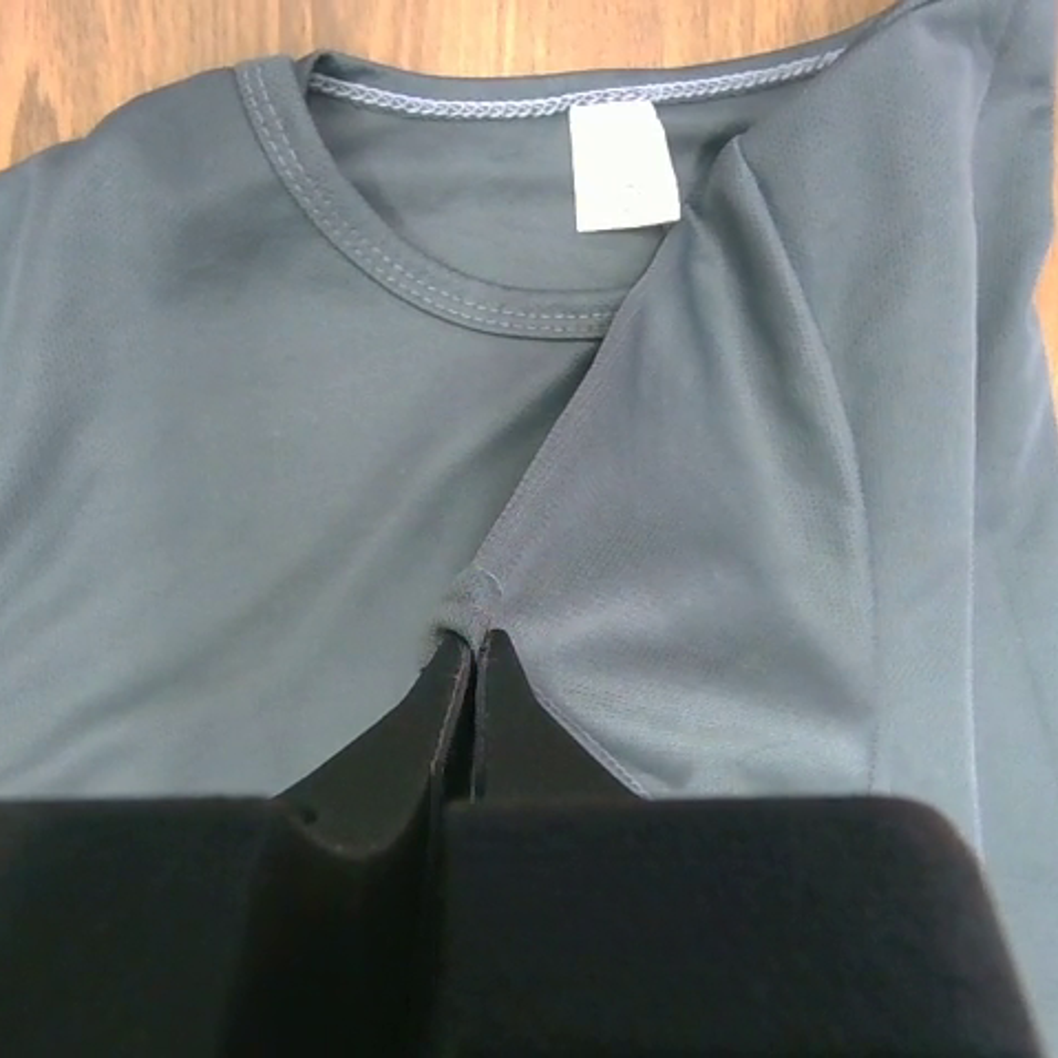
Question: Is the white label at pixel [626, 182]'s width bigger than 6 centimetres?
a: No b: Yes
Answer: a: No

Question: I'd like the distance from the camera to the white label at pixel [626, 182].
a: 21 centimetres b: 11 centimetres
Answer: a: 21 centimetres

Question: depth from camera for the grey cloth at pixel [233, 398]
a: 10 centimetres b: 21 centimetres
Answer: b: 21 centimetres

